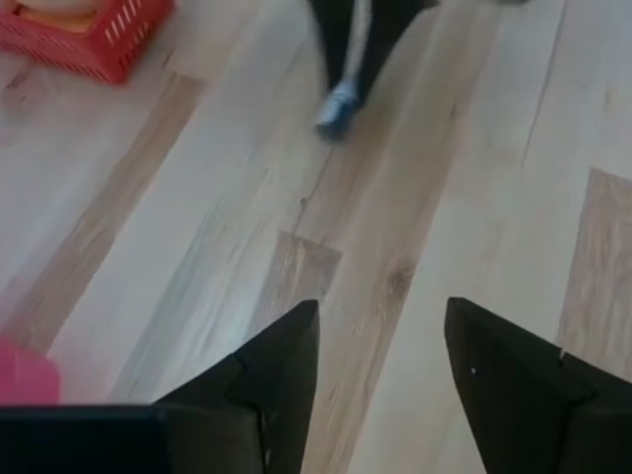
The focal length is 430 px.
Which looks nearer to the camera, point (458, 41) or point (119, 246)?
point (119, 246)

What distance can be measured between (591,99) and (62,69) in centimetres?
38.1

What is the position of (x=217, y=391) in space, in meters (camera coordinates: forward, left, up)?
(0.062, 0.014, -0.022)

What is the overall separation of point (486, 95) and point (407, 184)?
0.312ft

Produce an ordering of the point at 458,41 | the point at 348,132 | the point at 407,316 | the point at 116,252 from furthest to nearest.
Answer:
1. the point at 458,41
2. the point at 348,132
3. the point at 116,252
4. the point at 407,316

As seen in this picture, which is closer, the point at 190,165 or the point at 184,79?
the point at 190,165

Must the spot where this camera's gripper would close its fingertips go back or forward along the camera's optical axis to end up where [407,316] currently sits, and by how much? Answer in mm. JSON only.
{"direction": "forward", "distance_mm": 133}

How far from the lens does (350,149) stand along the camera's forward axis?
0.931 ft

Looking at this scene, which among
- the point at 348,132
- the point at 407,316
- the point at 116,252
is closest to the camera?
the point at 407,316

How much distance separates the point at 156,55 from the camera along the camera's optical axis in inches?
12.59

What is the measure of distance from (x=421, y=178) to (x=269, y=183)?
3.89 inches

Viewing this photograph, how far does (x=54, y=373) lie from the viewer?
0.788 ft

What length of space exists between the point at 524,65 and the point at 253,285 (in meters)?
0.252

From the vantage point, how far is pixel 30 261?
26.5cm

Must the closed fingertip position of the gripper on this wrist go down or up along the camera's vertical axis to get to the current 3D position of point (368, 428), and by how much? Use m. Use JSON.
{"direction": "down", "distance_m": 0.081}

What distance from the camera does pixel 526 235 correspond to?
10.06 inches

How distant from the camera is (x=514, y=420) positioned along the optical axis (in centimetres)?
7.0

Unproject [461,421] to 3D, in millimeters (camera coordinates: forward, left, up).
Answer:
(220, -77, -98)

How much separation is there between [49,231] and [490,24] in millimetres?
342

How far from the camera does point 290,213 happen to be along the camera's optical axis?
26.9 cm

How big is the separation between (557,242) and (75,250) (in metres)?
0.294

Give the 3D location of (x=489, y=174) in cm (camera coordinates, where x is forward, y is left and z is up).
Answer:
(27.2, -11.4, 4.1)

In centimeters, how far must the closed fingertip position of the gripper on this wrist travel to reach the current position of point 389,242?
15.3

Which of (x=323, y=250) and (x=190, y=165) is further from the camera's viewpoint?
(x=190, y=165)

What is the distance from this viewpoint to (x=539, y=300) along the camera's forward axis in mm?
240

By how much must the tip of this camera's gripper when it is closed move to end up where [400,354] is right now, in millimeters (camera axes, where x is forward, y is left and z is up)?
(126, -29, -46)

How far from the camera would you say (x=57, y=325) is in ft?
0.821
